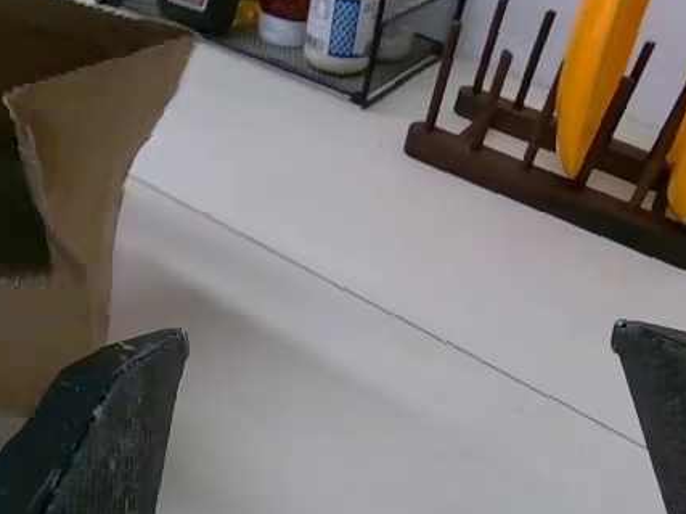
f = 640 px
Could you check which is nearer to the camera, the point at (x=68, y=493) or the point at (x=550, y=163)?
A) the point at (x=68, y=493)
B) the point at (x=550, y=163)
A

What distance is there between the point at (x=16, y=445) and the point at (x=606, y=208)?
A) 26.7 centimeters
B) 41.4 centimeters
B

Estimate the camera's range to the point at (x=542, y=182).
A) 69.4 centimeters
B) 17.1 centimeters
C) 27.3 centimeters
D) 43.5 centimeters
D

